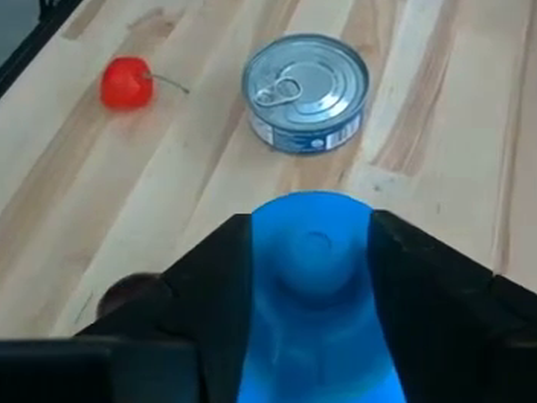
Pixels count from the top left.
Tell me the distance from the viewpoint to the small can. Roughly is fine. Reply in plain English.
It's about 34cm away.
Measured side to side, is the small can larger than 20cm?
No
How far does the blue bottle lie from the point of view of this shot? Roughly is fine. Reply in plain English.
About 10cm from the camera.
